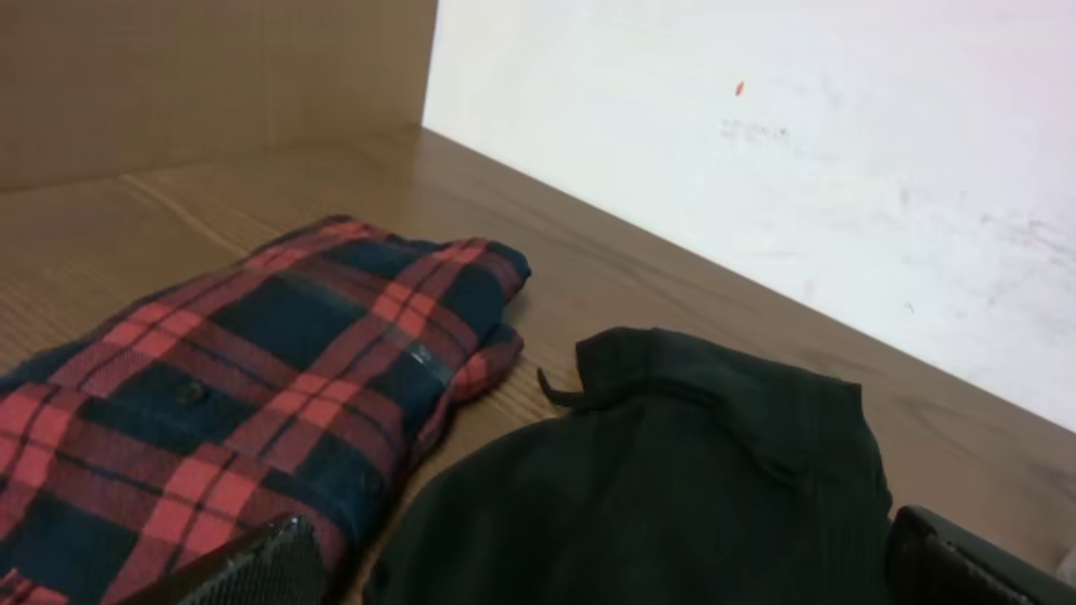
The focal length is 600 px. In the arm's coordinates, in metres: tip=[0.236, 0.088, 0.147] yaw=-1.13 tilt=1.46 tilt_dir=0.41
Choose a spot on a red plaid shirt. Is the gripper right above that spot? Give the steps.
Red plaid shirt: pixel (246, 404)
Going straight down, the gripper lands: below the image
Gap right in the image ~ -0.110 m
Gap up in the image ~ 0.123 m
Image right, in the arm's axes = (cos(yaw), sin(yaw)) = (cos(-1.13), sin(-1.13)) = (0.427, -0.904)
Image up, in the arm's axes = (-sin(yaw), cos(yaw)) = (0.904, 0.427)
Move = gap right * image right + gap up * image up = -0.110 * (0.427, -0.904) + 0.123 * (0.904, 0.427) = (0.064, 0.152) m
Goal = tip + move = (0.236, 0.088) + (0.064, 0.152) = (0.300, 0.240) m
Distance to move = sqrt(0.064**2 + 0.152**2) = 0.165 m
Lined up (within 0.02 m)? 0.165 >= 0.02, so no
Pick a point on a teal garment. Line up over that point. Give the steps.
Teal garment: pixel (662, 528)
Going straight down, the gripper lands: below the image
Gap right in the image ~ 0.067 m
Gap up in the image ~ 0.104 m
Image right, in the arm's axes = (cos(yaw), sin(yaw)) = (cos(-1.13), sin(-1.13)) = (0.427, -0.904)
Image up, in the arm's axes = (-sin(yaw), cos(yaw)) = (0.904, 0.427)
Move = gap right * image right + gap up * image up = 0.067 * (0.427, -0.904) + 0.104 * (0.904, 0.427) = (0.123, -0.016) m
Goal = tip + move = (0.236, 0.088) + (0.123, -0.016) = (0.359, 0.072) m
Distance to move = sqrt(0.123**2 + (-0.016)**2) = 0.124 m
Lined up to begin with (within 0.02 m)? 0.124 >= 0.02, so no
